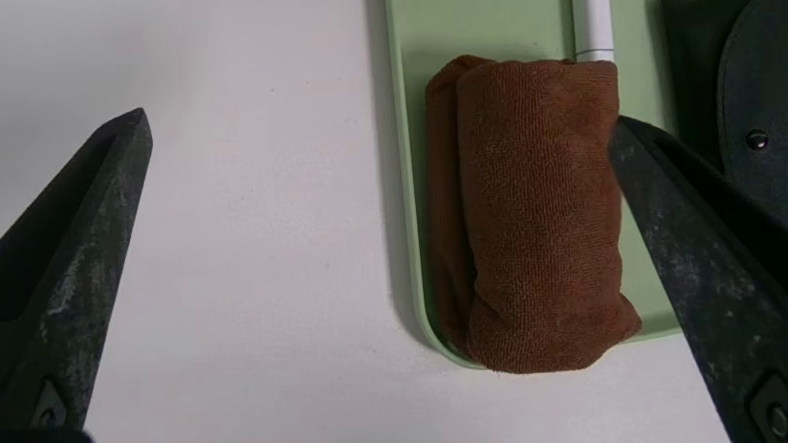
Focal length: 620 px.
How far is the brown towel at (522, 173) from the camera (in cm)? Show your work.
Real span ≈ 12.4 cm
Endpoints: (512, 62), (542, 371)
Span in the image = √((542 - 512)² + (371 - 62)²) = 310 px
Depth = focal length × real span / span in the image = 620 × 12.4 / 310 = 24.8 cm
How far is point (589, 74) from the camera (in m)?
0.254
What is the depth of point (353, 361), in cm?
27.6
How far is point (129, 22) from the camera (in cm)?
26.2
